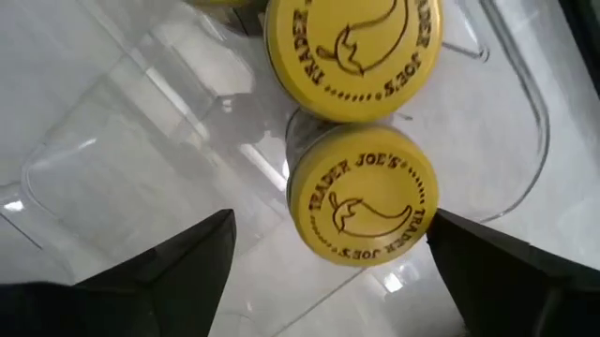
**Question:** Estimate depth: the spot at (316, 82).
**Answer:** 0.086m

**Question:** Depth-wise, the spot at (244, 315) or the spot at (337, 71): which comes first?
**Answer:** the spot at (337, 71)

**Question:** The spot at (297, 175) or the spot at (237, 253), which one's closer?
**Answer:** the spot at (297, 175)

